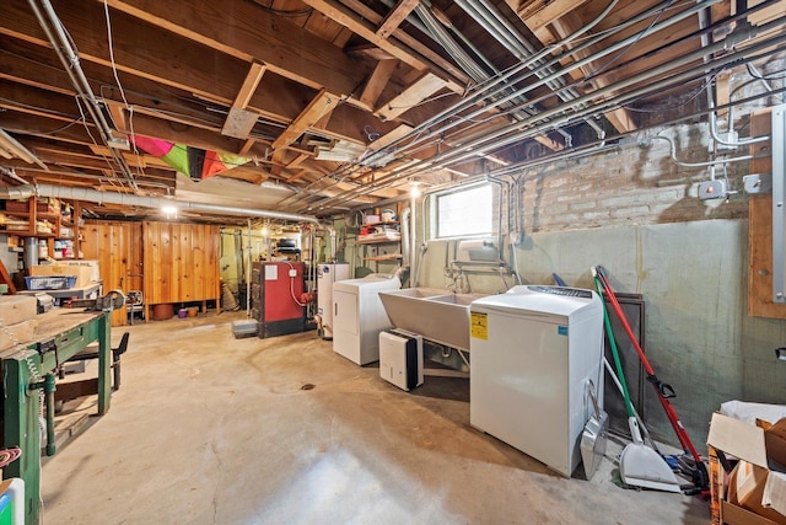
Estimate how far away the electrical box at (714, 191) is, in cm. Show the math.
Edges: (697, 191), (727, 188)
True size ≈ 19.7 cm
Size in pixels = √((727 − 697)² + (191 − 188)²) = 30 px
Focal length ≈ 290 px
Distance from the camera = focal length × true size ÷ size in pixels = 290 × 19.7 ÷ 30 = 190.4 cm
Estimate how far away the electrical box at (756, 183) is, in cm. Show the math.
Edges: (742, 183), (771, 183)
True size ≈ 17.3 cm
Size in pixels = 771 − 742 = 29 px
Distance from the camera = focal length × true size ÷ size in pixels = 290 × 17.3 ÷ 29 = 173.0 cm
